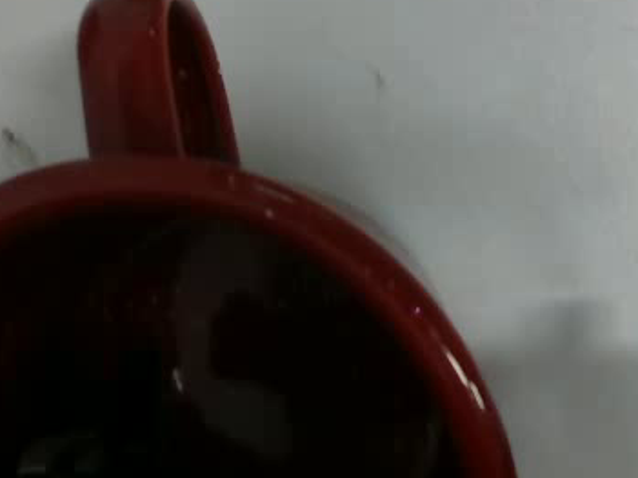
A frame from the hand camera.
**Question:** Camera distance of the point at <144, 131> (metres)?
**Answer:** 0.16 metres

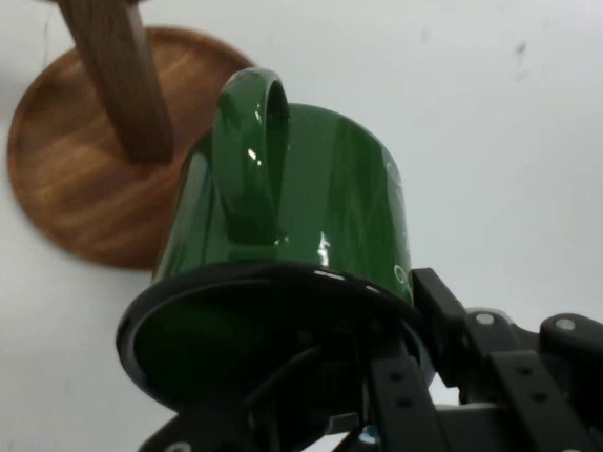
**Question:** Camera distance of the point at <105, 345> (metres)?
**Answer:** 0.32 metres

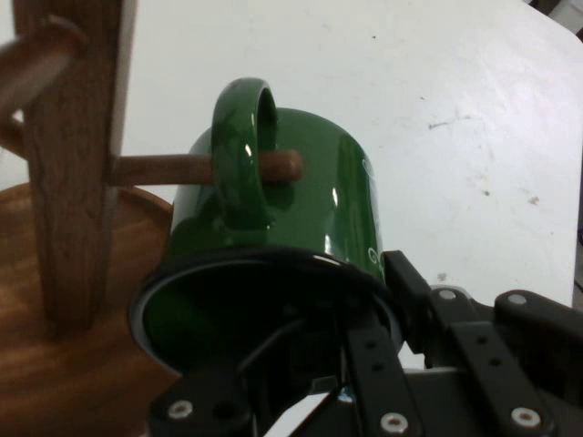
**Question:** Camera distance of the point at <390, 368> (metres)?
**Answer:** 0.11 metres

